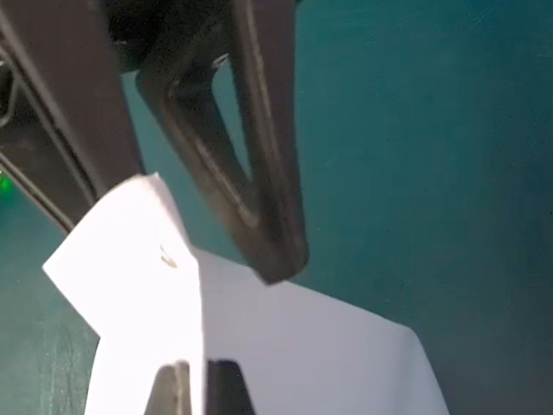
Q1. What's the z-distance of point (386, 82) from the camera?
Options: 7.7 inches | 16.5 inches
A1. 16.5 inches

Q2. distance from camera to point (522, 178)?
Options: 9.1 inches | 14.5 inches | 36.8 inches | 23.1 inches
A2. 14.5 inches

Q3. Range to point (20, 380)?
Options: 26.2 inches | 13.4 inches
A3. 13.4 inches

